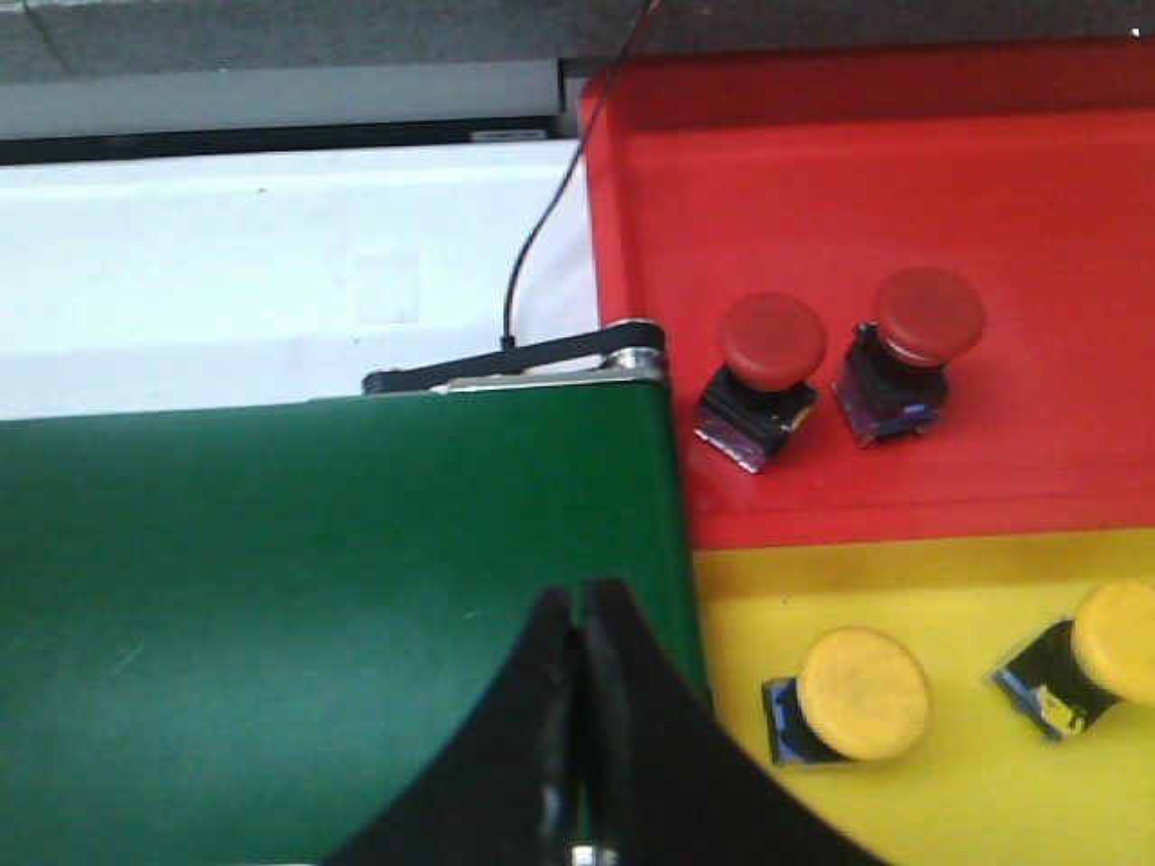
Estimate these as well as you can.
Ranked by vertical place in the image, with rank 1 nearest the top edge, which of the yellow button at x=863, y=693 or the large round red button at x=771, y=334 has the higher-numbered rank?

The yellow button

Splitting the image down the middle, would the right piece hold more or less of the red tray at x=807, y=175 than the left piece?

More

If this photo were rotated 180 degrees, which side would the red tray at x=807, y=175 be on, right or left?

Left

